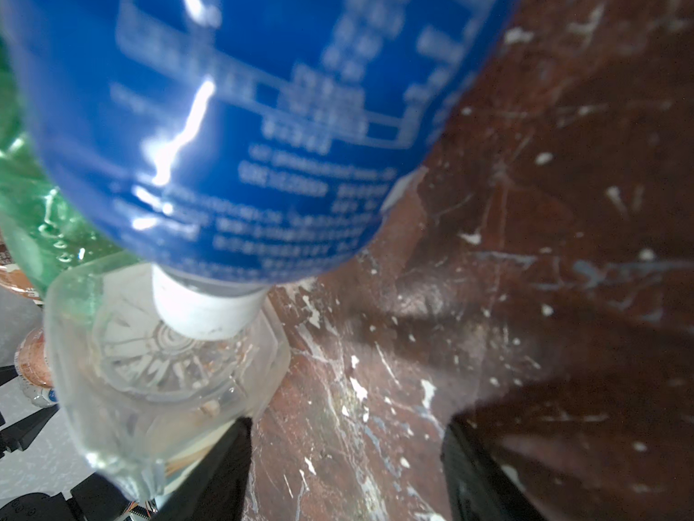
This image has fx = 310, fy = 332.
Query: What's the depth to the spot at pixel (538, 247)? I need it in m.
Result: 0.067
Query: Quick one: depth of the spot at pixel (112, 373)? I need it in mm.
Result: 78
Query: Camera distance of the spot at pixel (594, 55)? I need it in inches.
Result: 2.1
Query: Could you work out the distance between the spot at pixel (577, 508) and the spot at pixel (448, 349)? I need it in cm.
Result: 4.8
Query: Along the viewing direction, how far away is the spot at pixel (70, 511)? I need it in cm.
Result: 35.5
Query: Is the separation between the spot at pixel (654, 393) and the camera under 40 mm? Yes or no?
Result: No.
